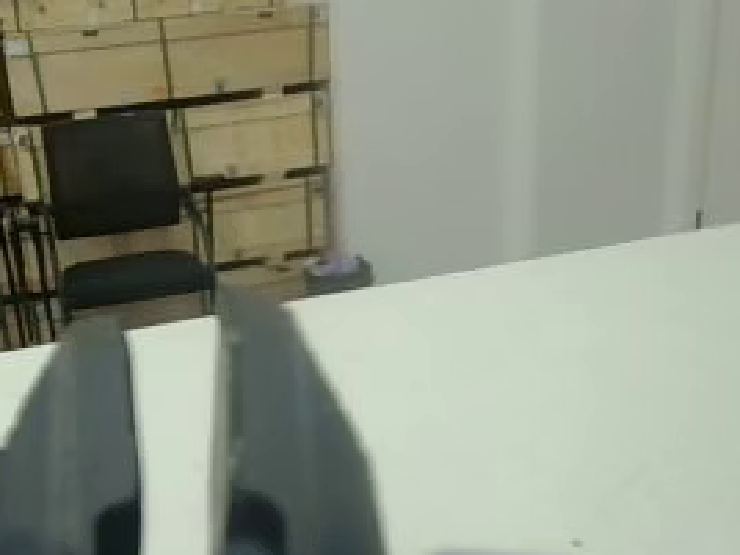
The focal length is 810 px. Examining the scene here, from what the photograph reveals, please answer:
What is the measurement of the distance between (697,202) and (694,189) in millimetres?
48

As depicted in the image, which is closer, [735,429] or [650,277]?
[735,429]

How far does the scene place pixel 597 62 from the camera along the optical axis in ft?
9.591

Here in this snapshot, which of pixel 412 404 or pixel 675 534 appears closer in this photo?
pixel 675 534

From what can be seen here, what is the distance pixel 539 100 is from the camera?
293.7 centimetres

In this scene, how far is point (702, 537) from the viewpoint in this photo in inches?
13.65

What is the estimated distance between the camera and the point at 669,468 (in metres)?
0.407

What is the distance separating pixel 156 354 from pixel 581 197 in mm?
2581

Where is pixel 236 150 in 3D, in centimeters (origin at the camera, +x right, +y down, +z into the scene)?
(-47.9, -45.7, 298.5)

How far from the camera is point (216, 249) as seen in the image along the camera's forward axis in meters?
3.019

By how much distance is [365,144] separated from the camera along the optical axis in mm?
2963

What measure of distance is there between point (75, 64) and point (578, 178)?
5.747ft

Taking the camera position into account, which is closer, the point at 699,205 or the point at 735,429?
the point at 735,429

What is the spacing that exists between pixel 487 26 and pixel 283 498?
3.005 m

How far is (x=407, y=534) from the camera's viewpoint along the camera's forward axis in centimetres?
34.8

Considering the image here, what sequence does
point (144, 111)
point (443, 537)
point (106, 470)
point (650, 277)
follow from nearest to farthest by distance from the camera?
point (106, 470)
point (443, 537)
point (650, 277)
point (144, 111)

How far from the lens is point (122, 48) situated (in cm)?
286.1

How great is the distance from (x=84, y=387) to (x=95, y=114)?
2905mm

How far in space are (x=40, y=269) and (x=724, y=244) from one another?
2.358 m

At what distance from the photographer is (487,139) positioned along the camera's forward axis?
3015mm

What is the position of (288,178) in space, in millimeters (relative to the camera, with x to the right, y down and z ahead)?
(-299, -362, 3064)

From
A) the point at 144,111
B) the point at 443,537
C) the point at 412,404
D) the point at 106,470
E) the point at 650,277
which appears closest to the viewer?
the point at 106,470

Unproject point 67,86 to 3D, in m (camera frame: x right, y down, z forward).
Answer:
(-1.060, -0.684, 2.850)
